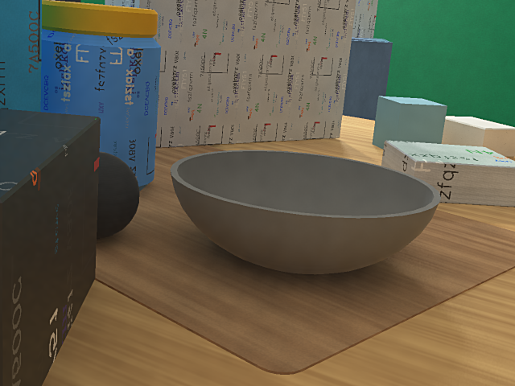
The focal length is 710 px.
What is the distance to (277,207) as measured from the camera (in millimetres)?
366

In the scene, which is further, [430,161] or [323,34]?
[323,34]

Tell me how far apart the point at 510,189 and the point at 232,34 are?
238mm

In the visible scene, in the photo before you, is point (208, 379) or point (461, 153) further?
point (461, 153)

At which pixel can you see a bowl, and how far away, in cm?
(304,194), 37.1 cm

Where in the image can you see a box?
[456, 171]

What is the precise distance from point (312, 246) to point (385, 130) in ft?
1.201

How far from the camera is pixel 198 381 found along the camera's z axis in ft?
0.693

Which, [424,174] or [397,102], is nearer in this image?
[424,174]

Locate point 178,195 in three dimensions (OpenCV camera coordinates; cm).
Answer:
(-3.4, 0.1, 30.1)

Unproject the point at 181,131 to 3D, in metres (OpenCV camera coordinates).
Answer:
(-0.058, -0.047, 0.542)

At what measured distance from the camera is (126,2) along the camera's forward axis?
50.8 centimetres

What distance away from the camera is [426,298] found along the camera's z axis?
0.948 feet

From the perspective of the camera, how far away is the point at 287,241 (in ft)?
0.884

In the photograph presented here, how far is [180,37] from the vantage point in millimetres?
521

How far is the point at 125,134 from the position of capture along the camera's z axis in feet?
1.251

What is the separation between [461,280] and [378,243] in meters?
0.061

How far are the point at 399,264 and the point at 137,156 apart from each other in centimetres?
15.6

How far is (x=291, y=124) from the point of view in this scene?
610 millimetres
